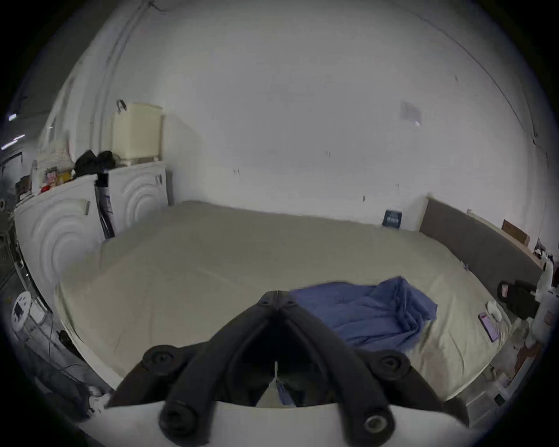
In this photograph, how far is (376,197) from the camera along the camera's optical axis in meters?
1.121

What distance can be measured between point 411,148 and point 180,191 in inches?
77.13

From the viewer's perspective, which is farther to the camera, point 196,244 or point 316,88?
point 316,88

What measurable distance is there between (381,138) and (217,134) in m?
1.228

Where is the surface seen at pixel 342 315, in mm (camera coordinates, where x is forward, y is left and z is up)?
(372, -163, -239)

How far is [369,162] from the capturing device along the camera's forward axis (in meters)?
1.037

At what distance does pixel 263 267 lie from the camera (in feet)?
1.811

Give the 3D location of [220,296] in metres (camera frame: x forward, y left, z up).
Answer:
(0.409, 0.163, -0.200)

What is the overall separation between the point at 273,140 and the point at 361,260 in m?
0.936

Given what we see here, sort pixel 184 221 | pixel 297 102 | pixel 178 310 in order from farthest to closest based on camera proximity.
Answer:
pixel 297 102 → pixel 184 221 → pixel 178 310

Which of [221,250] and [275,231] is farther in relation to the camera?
[275,231]

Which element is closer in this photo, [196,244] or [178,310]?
[178,310]

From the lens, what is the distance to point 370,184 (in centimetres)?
109.5

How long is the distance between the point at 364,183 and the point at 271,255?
2.973 feet

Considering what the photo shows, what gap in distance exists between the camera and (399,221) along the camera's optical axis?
115.4cm

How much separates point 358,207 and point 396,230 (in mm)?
350

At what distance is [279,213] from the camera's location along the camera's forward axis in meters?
1.138

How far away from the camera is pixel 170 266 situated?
0.482 meters

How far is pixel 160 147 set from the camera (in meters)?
1.122

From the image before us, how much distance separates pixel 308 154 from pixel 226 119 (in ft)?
2.169

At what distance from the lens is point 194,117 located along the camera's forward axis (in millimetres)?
1027

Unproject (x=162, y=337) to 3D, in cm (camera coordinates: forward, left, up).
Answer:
(25.3, 26.9, -25.9)

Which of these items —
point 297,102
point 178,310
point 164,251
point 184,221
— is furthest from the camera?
point 297,102
